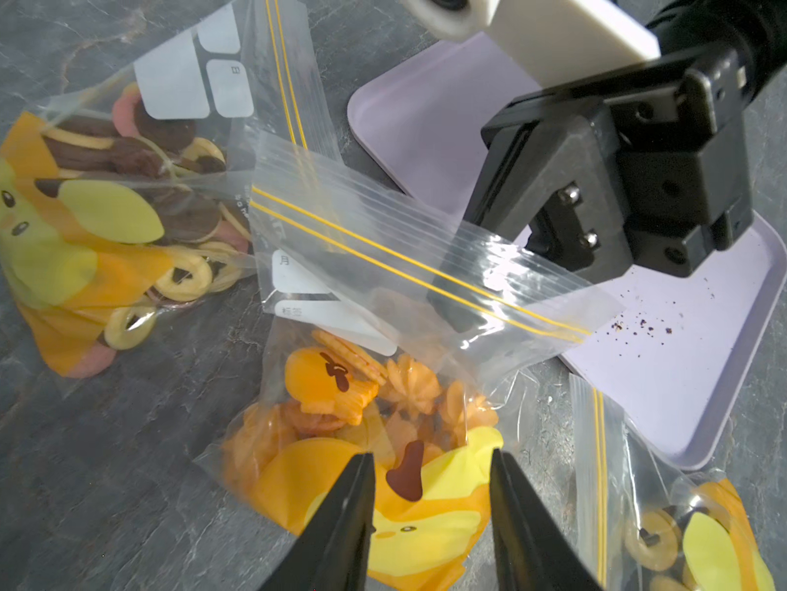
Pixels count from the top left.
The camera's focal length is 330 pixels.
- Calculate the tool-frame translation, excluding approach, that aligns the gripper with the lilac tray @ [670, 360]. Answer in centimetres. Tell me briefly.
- Move the gripper 19.7 cm right and 8.6 cm down.
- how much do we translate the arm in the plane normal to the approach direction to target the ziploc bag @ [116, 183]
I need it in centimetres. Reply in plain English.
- 15.1 cm left and 5.8 cm up to line up with the ziploc bag @ [116, 183].
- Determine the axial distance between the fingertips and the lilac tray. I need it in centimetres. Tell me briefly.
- 15.4 cm or so.
